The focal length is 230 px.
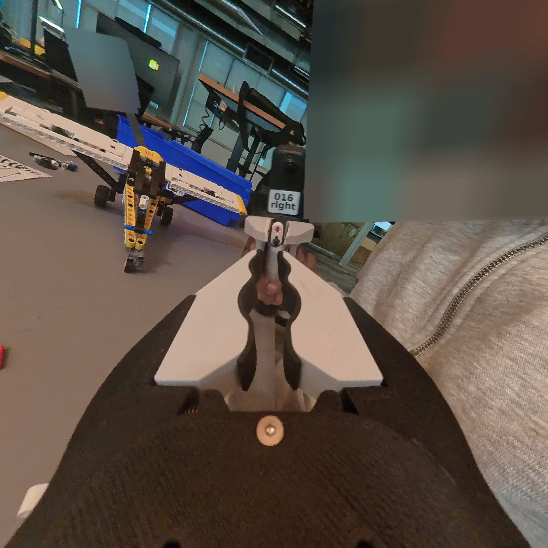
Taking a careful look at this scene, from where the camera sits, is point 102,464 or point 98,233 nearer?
point 102,464

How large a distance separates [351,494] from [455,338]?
0.512ft

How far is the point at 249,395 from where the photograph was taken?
0.188m

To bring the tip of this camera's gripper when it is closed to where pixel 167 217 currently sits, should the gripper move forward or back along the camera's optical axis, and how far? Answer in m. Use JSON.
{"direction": "forward", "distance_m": 0.228}

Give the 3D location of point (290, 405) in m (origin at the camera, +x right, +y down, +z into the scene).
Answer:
(0.014, 0.112, 0.196)

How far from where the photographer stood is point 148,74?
474.1 centimetres

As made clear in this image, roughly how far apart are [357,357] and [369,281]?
22.3 cm

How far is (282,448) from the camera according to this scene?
0.156ft

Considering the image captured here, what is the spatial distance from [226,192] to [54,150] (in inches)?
14.77

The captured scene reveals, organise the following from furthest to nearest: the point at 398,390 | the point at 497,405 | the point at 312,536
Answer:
the point at 497,405 > the point at 398,390 > the point at 312,536

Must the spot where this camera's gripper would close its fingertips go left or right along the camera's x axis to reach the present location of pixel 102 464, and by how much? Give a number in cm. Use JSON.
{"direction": "left", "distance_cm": 3.6}

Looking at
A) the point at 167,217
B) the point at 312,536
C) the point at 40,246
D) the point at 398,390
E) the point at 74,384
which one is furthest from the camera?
the point at 167,217

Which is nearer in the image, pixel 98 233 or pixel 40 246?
pixel 40 246

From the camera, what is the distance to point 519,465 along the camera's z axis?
0.306ft

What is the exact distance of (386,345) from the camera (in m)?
0.074

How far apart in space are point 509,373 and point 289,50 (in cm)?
578.8

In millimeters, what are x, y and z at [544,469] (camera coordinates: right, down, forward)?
(102, 74, 87)

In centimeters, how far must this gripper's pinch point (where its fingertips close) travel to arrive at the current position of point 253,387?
12.1

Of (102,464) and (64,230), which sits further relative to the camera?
(64,230)

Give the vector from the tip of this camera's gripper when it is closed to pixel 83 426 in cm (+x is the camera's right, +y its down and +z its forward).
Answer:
(-4.7, 5.2, -9.6)

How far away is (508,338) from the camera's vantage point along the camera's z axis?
123 millimetres

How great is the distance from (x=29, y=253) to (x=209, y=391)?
25.5 cm

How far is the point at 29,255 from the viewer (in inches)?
8.09

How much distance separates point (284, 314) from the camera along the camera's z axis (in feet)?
1.006

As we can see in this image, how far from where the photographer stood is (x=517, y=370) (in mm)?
111

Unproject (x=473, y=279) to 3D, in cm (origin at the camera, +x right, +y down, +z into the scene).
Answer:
(14.1, 0.4, 16.2)

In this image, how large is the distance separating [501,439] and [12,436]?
22.4 cm
